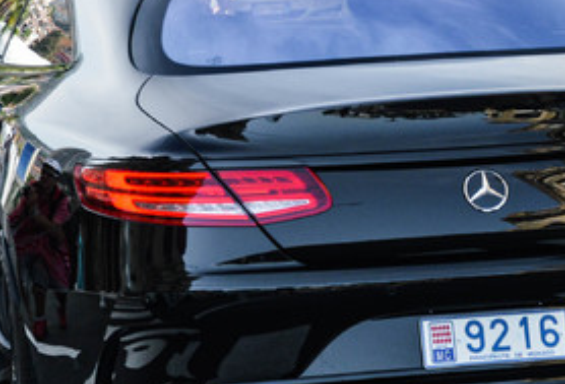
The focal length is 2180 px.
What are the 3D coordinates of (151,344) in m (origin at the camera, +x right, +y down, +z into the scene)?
(-0.27, 0.32, 4.53)

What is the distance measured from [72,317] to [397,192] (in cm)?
76

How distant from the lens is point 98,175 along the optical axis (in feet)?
15.3

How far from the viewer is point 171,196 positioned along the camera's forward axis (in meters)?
4.54

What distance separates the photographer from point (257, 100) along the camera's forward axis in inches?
184

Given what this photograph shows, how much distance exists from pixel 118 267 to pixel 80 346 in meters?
0.22

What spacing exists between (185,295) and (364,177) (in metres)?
0.44

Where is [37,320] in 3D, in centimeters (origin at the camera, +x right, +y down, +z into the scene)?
(-54, 28, 484)

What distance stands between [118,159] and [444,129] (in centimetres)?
69

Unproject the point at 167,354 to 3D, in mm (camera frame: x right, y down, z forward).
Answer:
(-237, 336, 4521)

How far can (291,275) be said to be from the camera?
4482 millimetres

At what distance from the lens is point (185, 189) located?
4531 mm

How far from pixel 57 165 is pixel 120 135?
0.70ft

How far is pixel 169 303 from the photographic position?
451 cm

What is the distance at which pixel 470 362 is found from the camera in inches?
179

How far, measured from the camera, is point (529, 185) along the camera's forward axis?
459 cm

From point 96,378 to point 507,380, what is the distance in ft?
2.85

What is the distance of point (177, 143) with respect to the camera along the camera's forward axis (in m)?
4.56
